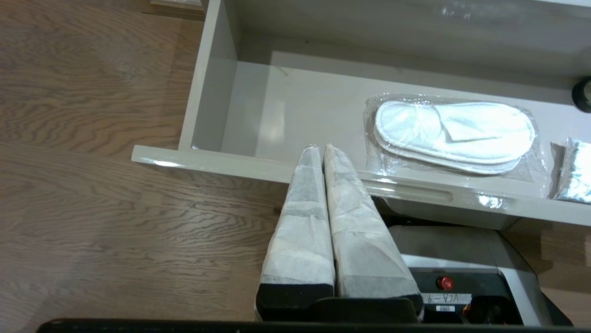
Query: How far is point (x=231, y=135) from where the picture was taken?
A: 22.0 inches B: 31.3 inches C: 15.5 inches D: 44.5 inches
Result: A
Query: Where along the depth axis is point (x=19, y=214), counting from the camera?
A: 72.5 inches B: 261.9 inches C: 38.1 inches D: 137.8 inches
Result: C
Query: Which one's further back, point (x=412, y=245) or point (x=159, y=120)?
A: point (x=159, y=120) B: point (x=412, y=245)
Result: A
